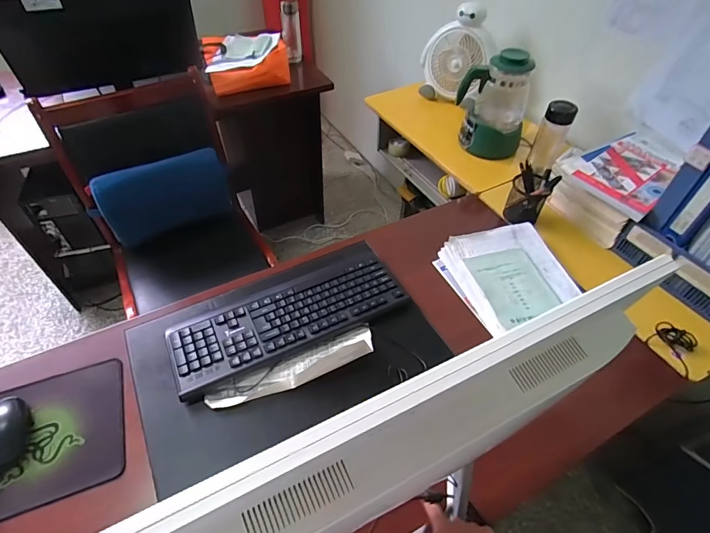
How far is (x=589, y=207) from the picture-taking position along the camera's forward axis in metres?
0.94

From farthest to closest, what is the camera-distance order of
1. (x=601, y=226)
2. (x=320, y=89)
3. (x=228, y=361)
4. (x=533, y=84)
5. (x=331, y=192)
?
(x=331, y=192)
(x=320, y=89)
(x=533, y=84)
(x=601, y=226)
(x=228, y=361)

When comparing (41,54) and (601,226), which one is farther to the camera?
(41,54)

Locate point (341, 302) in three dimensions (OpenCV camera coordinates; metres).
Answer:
(-0.027, 0.071, 0.791)

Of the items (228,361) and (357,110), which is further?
(357,110)

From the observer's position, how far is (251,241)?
4.404ft

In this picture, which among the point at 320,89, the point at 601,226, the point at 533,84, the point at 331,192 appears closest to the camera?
the point at 601,226

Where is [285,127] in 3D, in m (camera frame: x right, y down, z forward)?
(-0.287, -0.571, 1.668)

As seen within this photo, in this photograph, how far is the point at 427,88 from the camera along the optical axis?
1.39 meters

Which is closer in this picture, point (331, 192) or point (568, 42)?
point (568, 42)

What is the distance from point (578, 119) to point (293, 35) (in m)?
1.05

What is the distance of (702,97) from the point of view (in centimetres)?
90.2

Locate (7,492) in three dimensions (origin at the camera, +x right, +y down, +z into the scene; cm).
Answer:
(-49.5, 32.2, 57.8)

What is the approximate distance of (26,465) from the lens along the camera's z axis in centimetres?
60.6

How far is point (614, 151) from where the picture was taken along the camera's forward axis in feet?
3.16

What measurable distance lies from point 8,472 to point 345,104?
2.38 metres

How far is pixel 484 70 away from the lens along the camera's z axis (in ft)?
3.43

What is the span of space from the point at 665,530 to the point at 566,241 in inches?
40.15

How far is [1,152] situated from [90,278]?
2.018ft

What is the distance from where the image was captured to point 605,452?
135.4cm

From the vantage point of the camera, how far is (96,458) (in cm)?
61.7

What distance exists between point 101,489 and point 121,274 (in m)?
0.84

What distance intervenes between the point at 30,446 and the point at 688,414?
4.916ft
